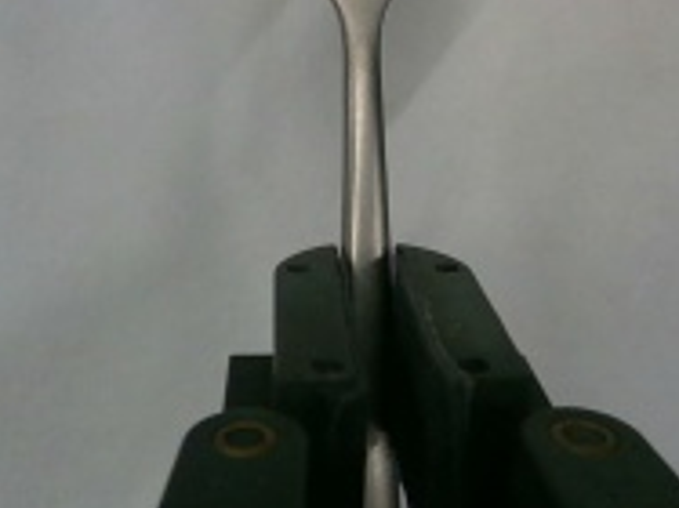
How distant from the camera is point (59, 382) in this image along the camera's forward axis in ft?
0.438

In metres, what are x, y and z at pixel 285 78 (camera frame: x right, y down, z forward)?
(-0.010, -0.031, 0.141)

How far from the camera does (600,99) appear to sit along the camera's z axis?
0.146 meters

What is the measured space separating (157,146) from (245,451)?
8.2cm

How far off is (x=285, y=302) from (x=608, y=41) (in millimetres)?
93

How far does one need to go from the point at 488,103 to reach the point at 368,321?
68 mm

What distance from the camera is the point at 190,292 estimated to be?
0.137 metres

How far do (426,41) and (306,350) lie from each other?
83mm

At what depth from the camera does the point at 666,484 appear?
2.54 inches

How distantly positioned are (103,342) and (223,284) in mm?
23

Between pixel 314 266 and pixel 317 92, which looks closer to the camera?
pixel 314 266

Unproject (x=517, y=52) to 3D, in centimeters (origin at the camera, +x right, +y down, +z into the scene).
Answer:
(3.2, -3.7, 14.5)

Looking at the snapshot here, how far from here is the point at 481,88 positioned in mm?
144

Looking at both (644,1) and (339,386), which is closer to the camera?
(339,386)

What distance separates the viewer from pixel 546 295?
14.3 cm

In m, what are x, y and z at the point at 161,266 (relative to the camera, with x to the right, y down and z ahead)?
(-0.031, 0.002, 0.137)

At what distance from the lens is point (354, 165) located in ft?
0.295

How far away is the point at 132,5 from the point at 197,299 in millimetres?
54

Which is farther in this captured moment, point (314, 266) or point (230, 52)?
point (230, 52)

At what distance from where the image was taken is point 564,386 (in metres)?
0.142

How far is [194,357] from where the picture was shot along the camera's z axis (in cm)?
13.6
